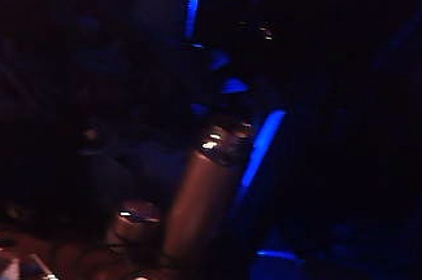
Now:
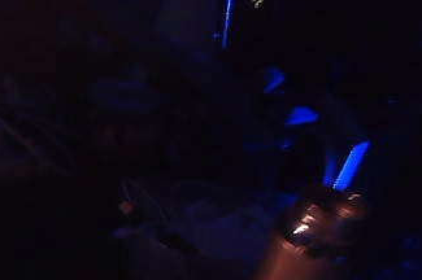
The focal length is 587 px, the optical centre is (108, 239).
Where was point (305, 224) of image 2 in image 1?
[214, 141]
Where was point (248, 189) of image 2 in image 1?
[190, 138]
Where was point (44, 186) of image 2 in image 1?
[31, 125]
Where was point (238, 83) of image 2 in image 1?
[190, 58]
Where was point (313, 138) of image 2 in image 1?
[245, 105]
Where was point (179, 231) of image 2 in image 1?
[131, 155]
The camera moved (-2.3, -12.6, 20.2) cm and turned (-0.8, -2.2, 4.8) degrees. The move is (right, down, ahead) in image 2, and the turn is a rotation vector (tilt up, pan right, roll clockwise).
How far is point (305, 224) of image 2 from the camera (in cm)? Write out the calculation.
Match in image 1: (214, 141)
Lens distortion: small
Without the rotation = (214, 141) rotated by (0.8, 2.2, -4.8) degrees = (229, 122)
Shift in y = 122 - 224 = -102 px
Pixels from centre = 122 - 239 = -117 px
Depth = (focal length * move down - pixels from centre * move ahead) / shift = (587 * (-12.6) - (-117) * 20.2) / (-102) = (-7396.2 - (-2363.4)) / (-102) = -5032.8 / (-102) = 49.3 cm
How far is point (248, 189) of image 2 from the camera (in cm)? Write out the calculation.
Match in image 1: (190, 138)
Lens distortion: small
Without the rotation = (190, 138) rotated by (0.8, 2.2, -4.8) degrees = (204, 121)
Shift in y = 121 - 189 = -68 px
Pixels from centre = 121 - 239 = -118 px
Depth = (focal length * move down - pixels from centre * move ahead) / shift = (587 * (-12.6) - (-118) * 20.2) / (-68) = (-7396.2 - (-2383.6)) / (-68) = -5012.6 / (-68) = 73.7 cm
